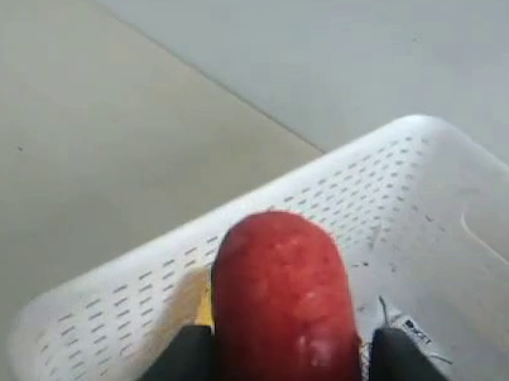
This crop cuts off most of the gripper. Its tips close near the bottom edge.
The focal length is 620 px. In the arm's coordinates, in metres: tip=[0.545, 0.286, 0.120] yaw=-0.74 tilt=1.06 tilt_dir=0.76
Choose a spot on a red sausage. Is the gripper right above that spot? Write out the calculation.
Red sausage: at (289, 326)
Going straight down, the gripper lands at: (296, 373)
Error right in the picture ≈ -0.004 m
Error up in the picture ≈ -0.003 m
Picture right, in the arm's axes = (cos(yaw), sin(yaw)) = (cos(-0.74), sin(-0.74)) = (0.738, -0.674)
Picture up, in the arm's axes = (-sin(yaw), cos(yaw)) = (0.674, 0.738)
Move = error right × picture right + error up × picture up = -0.004 × (0.738, -0.674) + (-0.003) × (0.674, 0.738) = (-0.005, 0.000) m
Goal = tip + move = (0.545, 0.286) + (-0.005, 0.000) = (0.540, 0.286) m
Distance to move = √((-0.005)² + 0.000²) = 0.005 m
Lined up (within 0.02 m)? 0.005 < 0.02, so yes
